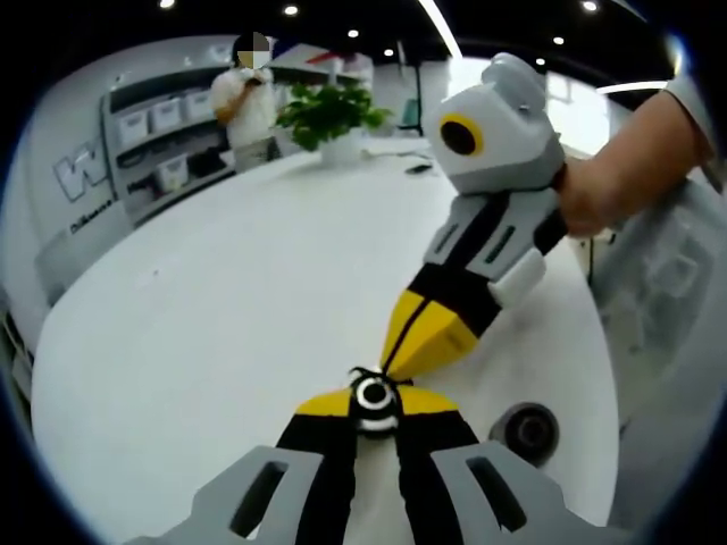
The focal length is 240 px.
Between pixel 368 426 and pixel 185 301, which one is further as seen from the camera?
pixel 185 301

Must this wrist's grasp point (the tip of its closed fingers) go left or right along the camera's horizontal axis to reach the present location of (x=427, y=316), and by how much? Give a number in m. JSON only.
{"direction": "right", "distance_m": 0.024}

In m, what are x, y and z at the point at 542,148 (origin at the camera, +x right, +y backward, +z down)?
(0.085, -0.083, -0.064)

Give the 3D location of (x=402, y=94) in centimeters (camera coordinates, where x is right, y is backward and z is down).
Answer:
(59.6, -339.9, -331.0)

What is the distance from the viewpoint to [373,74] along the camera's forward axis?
335.1 cm

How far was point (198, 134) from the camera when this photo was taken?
1.590 m

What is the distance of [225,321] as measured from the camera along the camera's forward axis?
0.196m

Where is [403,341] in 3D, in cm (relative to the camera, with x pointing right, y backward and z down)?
(1.7, -11.6, 3.1)

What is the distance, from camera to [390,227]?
32.4 centimetres

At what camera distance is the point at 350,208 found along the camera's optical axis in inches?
15.58

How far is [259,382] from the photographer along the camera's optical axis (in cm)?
14.7

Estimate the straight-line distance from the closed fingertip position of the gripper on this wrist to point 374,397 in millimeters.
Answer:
10

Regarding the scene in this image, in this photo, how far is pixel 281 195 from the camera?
51.5 cm

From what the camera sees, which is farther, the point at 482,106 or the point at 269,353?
the point at 269,353

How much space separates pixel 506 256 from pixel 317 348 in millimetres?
140

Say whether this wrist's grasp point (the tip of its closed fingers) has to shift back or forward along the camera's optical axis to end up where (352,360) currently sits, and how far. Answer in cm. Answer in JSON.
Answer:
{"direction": "forward", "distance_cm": 4.6}

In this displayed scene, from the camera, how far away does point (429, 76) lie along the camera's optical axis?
3.276m

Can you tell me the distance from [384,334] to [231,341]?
0.427 feet

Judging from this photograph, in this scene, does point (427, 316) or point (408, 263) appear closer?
point (427, 316)

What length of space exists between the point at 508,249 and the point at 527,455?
0.108m

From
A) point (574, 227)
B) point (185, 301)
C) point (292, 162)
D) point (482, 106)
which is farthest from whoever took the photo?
point (292, 162)

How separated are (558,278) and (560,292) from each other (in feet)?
0.085

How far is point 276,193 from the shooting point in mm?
537

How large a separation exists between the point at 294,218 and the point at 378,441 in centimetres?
35.3

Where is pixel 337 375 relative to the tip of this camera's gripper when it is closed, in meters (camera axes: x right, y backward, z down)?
(-0.025, -0.036, 0.007)

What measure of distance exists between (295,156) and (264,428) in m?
1.369

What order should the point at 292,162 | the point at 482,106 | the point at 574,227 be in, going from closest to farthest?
the point at 482,106 < the point at 574,227 < the point at 292,162
